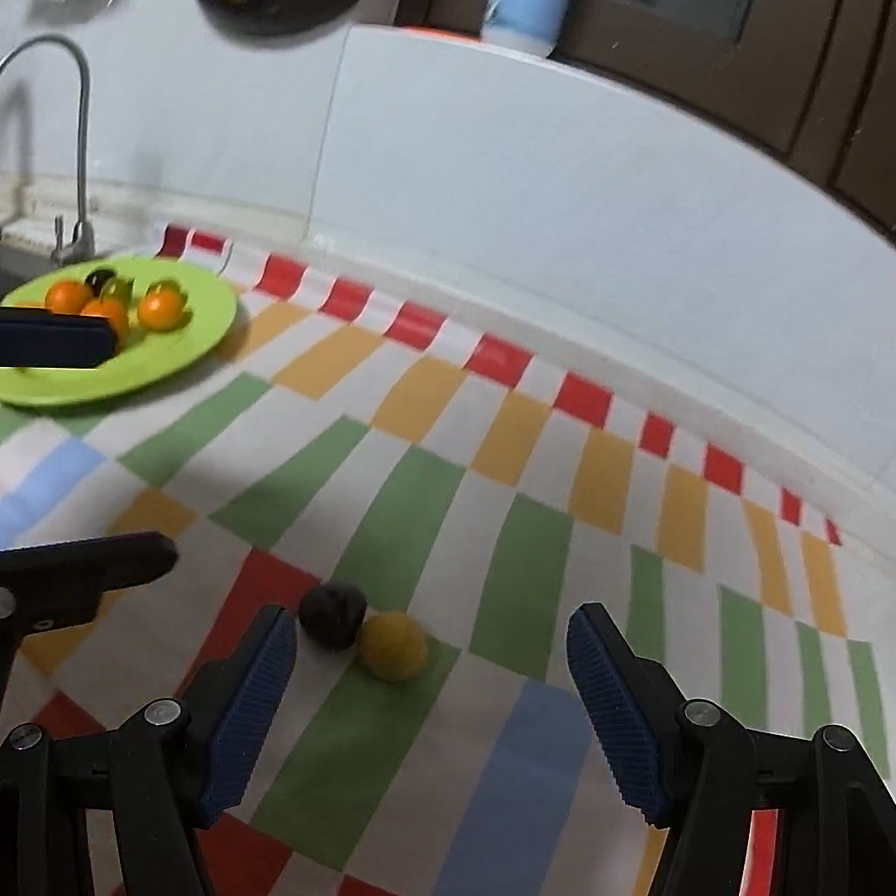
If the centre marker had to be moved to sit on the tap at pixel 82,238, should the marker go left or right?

left

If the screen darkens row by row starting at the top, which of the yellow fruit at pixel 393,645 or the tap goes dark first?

the tap

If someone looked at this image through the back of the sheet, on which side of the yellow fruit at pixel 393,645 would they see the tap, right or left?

right

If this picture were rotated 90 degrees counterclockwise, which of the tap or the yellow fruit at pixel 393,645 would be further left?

the tap

